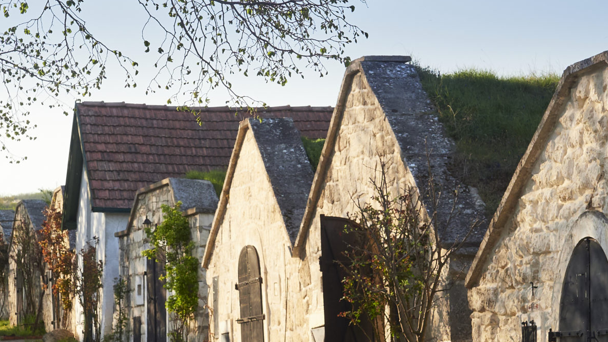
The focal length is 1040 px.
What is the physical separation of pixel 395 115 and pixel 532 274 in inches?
126

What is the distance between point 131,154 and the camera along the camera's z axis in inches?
892

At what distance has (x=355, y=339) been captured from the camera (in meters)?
12.0

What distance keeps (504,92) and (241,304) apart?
16.5ft

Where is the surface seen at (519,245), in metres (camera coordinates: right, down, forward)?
(1.98, 0.69, 9.83)

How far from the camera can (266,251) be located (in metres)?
14.8

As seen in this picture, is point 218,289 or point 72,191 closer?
point 218,289

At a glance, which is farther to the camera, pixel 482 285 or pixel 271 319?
pixel 271 319

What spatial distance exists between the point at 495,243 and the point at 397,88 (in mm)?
3005

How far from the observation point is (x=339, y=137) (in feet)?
44.0

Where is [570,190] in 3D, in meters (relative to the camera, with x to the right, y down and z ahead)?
(2.25, 0.18, 9.10)

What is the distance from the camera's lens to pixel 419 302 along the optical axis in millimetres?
11223

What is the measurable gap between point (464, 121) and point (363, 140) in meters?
1.21

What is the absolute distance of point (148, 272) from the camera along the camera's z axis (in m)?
19.4

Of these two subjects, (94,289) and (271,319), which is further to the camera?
(94,289)

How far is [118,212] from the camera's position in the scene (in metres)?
21.8

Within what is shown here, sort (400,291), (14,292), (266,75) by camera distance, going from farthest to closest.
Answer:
(14,292), (400,291), (266,75)

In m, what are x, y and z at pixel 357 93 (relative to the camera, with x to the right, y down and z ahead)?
(0.65, -0.95, 13.02)

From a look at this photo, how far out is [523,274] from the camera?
32.0 feet

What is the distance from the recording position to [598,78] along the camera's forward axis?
8800 mm

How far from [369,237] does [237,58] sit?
3.42m

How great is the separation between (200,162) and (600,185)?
49.5ft

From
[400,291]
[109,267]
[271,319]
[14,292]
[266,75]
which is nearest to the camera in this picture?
[266,75]
